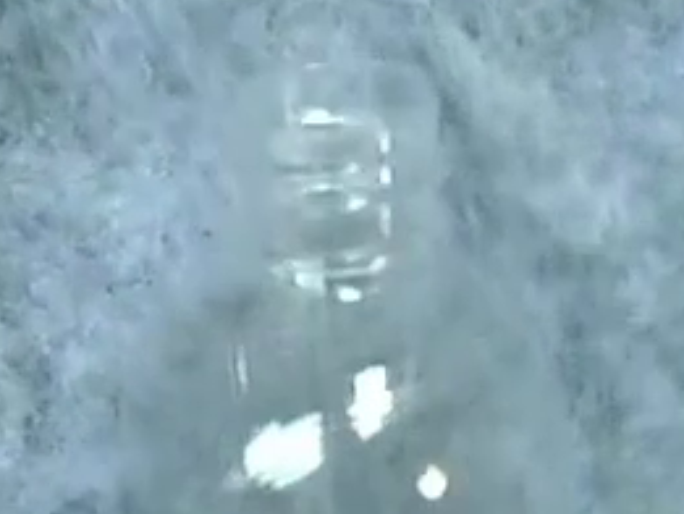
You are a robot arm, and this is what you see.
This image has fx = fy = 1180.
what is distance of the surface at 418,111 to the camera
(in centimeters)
12.1 centimeters
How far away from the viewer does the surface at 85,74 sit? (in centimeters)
11.6 centimeters
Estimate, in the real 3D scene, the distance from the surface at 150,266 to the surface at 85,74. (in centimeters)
2.2 centimeters
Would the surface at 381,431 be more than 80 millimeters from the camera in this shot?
yes
